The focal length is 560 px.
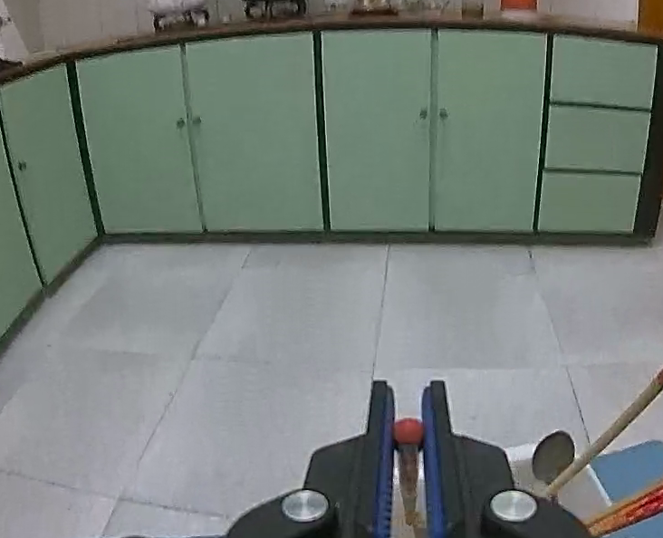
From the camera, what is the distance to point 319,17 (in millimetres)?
1722

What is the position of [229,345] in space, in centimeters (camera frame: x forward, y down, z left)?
(151.0, 20.9, 28.3)

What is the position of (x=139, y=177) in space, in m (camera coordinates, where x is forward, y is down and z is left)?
(2.006, -0.342, 0.731)

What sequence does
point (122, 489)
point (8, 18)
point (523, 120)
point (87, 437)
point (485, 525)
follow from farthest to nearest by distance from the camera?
1. point (8, 18)
2. point (523, 120)
3. point (87, 437)
4. point (122, 489)
5. point (485, 525)

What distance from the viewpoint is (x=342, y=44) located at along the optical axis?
1.665 m

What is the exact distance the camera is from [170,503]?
3.397 feet

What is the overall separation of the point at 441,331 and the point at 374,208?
591mm

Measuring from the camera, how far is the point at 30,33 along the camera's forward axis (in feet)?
7.239

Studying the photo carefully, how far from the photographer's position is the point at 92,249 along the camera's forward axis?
6.971 feet

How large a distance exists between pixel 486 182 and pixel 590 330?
634 millimetres

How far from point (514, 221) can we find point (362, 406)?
95.6 centimetres

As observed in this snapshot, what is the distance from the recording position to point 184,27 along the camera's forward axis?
1.874 metres

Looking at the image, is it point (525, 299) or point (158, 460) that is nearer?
point (158, 460)

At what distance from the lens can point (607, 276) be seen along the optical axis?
1.687 m

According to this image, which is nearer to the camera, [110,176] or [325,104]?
[325,104]

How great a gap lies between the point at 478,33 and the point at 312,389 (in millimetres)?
1159

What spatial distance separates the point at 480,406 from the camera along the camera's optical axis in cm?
123.2
